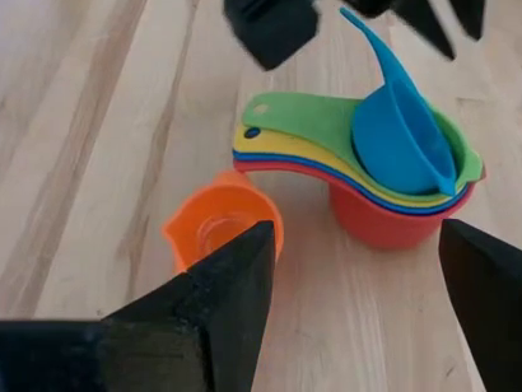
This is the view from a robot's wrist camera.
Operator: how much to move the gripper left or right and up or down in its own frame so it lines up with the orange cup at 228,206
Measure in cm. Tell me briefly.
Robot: You'd move 6.3 cm left and 5.2 cm down.
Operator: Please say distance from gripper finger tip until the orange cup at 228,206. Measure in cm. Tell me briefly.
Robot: Distance is 14.7 cm.
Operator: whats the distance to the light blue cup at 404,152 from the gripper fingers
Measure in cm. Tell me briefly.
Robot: 11.4 cm from the fingertips.
